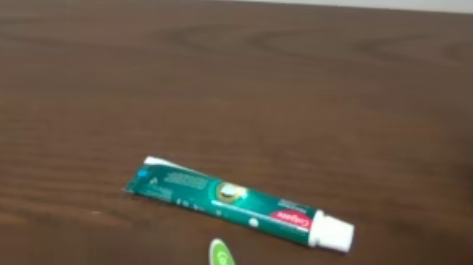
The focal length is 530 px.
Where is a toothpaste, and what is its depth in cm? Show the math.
Location: (167, 181)
Edges: (137, 173), (350, 237)
Span in pixels = sqrt((350 - 137)^2 + (237 - 173)^2) = 222 px
True span ≈ 14.0 cm
Distance = focal length * true span / span in pixels = 530 * 14.0 / 222 = 33.4 cm
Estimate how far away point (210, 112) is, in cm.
42.4
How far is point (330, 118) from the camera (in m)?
0.428
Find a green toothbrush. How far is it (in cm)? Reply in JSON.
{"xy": [221, 260], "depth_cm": 27.9}
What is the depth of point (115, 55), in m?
0.489
